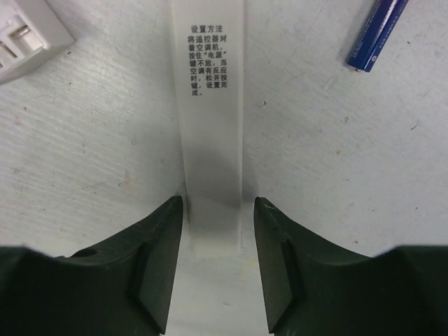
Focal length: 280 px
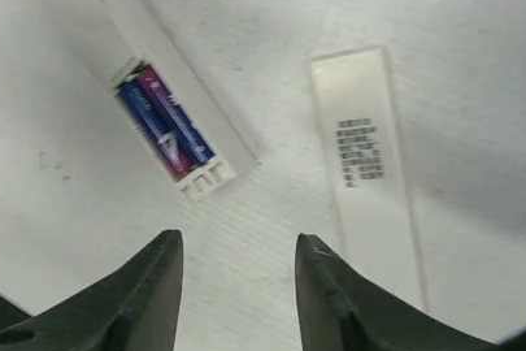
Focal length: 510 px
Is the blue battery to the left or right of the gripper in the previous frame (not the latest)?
right
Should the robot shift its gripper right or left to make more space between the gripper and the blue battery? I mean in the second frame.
right
